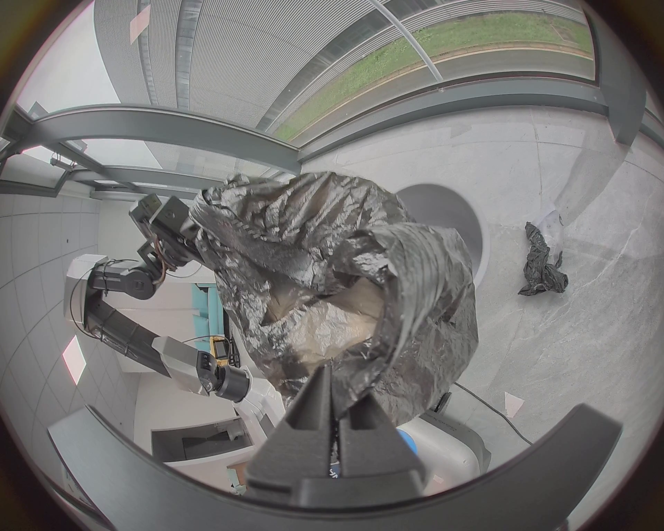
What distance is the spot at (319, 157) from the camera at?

About 91.8 cm.

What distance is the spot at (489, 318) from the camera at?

About 34.1 cm.

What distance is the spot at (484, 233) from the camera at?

About 19.3 cm.

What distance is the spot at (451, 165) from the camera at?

About 41.2 cm.

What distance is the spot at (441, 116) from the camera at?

About 40.7 cm.

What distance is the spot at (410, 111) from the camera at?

About 44.8 cm.

